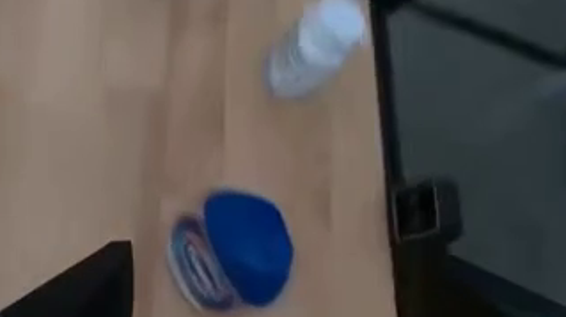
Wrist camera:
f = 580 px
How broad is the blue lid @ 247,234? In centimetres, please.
4.0 centimetres.
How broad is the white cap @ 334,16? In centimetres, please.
4.5 centimetres.
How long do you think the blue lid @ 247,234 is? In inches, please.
2.5 inches.
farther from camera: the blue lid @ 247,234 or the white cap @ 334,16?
The white cap.
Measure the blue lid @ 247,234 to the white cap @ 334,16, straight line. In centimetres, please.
18.3 centimetres.
